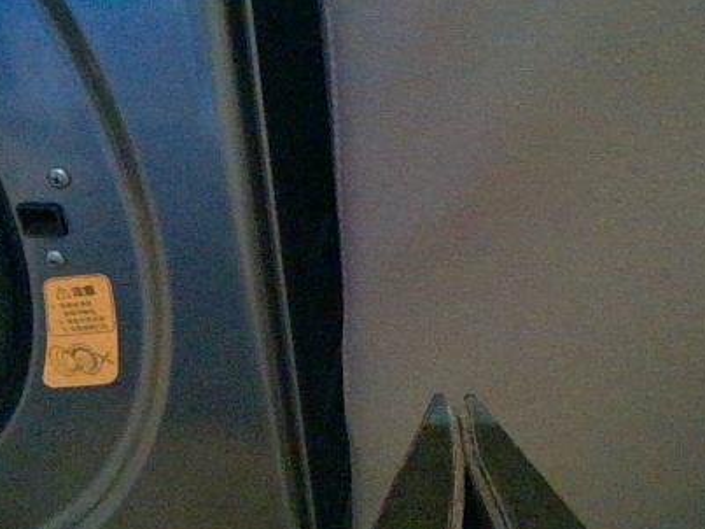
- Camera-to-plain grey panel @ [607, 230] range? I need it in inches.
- About 11.1 inches
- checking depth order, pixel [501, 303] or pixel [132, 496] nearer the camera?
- Pixel [501, 303]
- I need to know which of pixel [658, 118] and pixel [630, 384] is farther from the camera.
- Pixel [630, 384]
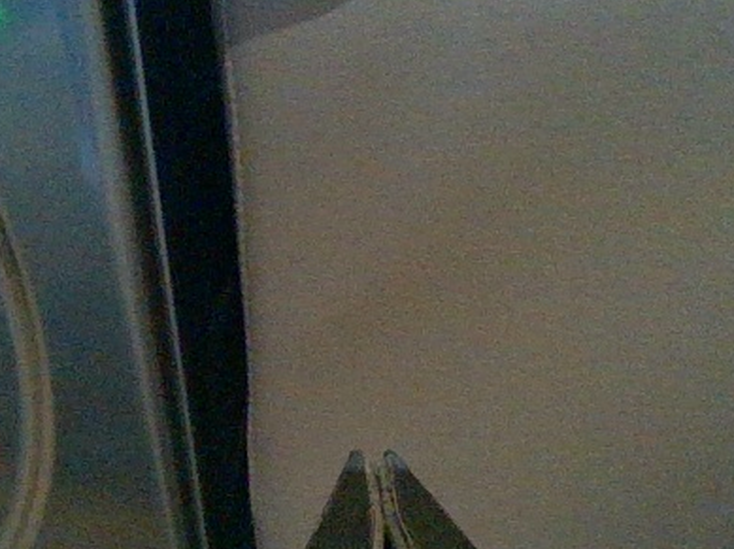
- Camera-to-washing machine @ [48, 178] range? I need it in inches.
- About 9.3 inches
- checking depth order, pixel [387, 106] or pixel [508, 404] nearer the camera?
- Pixel [387, 106]
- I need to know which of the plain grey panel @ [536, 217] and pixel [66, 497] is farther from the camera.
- Pixel [66, 497]
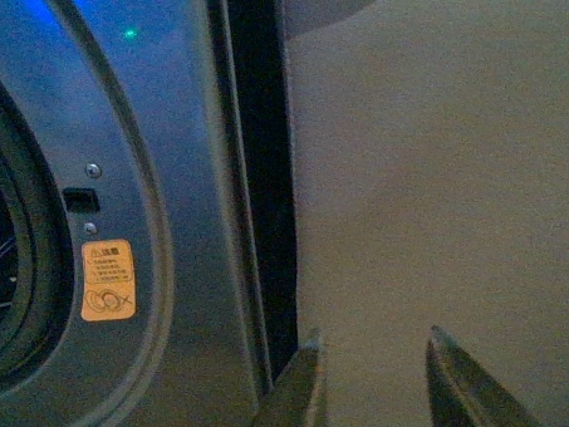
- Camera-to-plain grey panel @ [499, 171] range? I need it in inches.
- About 10.4 inches
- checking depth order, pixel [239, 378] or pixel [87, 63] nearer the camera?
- Pixel [87, 63]
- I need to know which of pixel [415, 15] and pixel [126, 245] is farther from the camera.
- Pixel [126, 245]
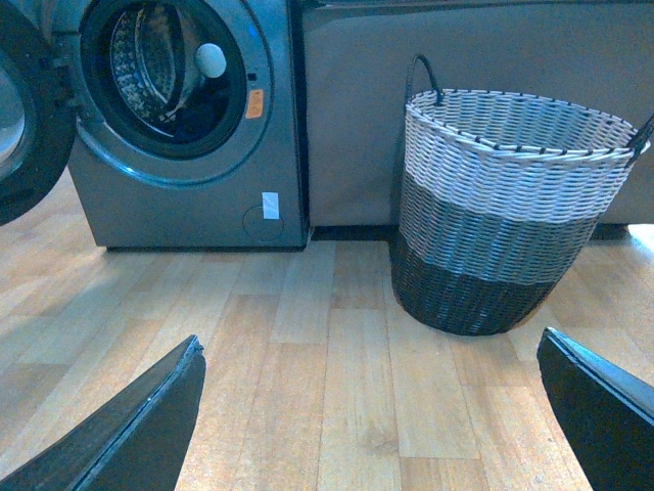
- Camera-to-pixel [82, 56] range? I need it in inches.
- About 33.8 inches
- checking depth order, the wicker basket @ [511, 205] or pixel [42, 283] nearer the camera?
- The wicker basket @ [511, 205]
